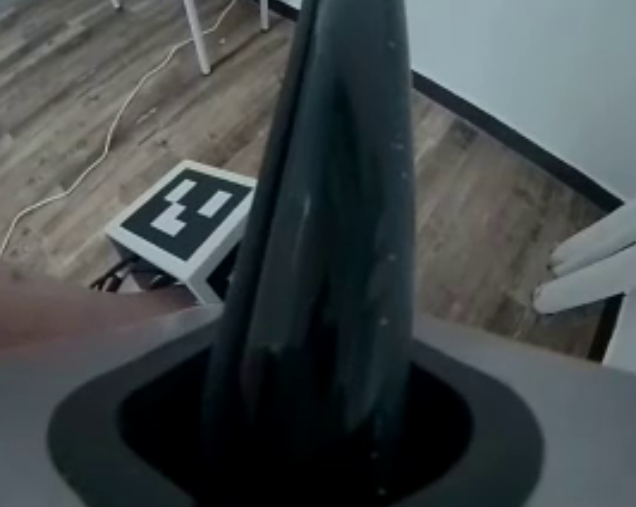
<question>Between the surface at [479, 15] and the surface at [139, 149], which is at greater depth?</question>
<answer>the surface at [139, 149]</answer>
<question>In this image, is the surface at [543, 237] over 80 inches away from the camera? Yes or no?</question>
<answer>no</answer>
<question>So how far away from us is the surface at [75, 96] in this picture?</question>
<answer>49 inches</answer>
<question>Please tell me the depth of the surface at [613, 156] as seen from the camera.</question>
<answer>39 inches</answer>
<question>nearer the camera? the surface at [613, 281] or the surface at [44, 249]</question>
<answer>the surface at [613, 281]</answer>
